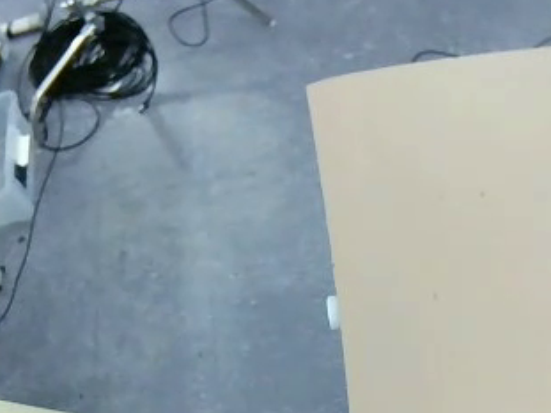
[request] Camera-to-point at (328, 199) range?
[1] 0.22 m
[2] 0.53 m
[3] 0.35 m
[4] 0.15 m
[reply] [2]
[request] What's the 3D distance the point at (367, 397) to the point at (236, 31)?
[1] 1.54 m
[2] 2.80 m
[reply] [1]
[request] I'd like the distance from the camera to the point at (142, 126).
[1] 1.74 m
[2] 0.93 m
[reply] [1]
[request] How far off is the point at (236, 31) from whoever took this picture?
[1] 1.22 m
[2] 1.83 m
[reply] [2]
[request] Measure the point at (328, 199) to the point at (183, 174), straight line.
[1] 0.81 m
[2] 1.15 m
[reply] [2]
[request] The point at (442, 34) to the point at (93, 346), how far?
[1] 2.11 m
[2] 0.42 m
[3] 1.23 m
[4] 0.72 m
[reply] [3]
